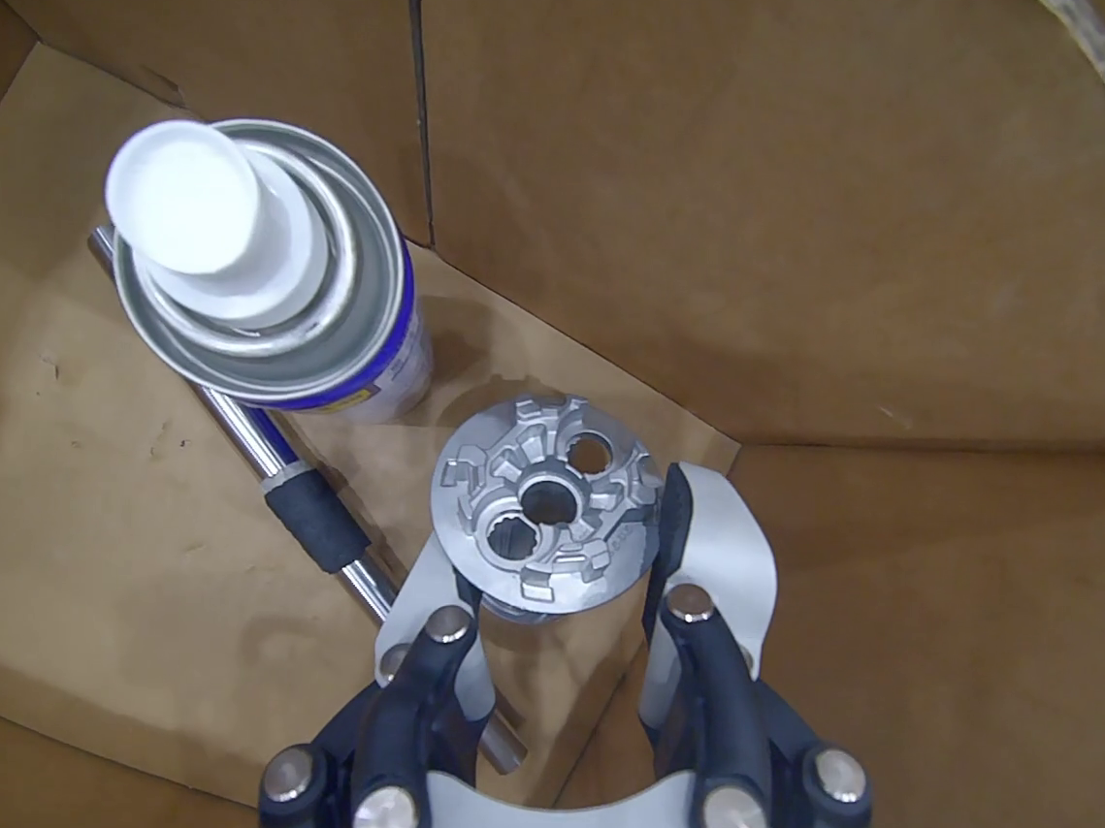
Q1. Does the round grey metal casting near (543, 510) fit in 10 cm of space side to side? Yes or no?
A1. Yes

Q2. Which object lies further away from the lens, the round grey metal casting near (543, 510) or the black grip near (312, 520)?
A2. The black grip, it's more distant.

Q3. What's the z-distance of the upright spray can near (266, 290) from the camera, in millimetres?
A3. Depth: 64 mm.

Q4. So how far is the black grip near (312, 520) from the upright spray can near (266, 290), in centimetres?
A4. 10.2 cm or so.

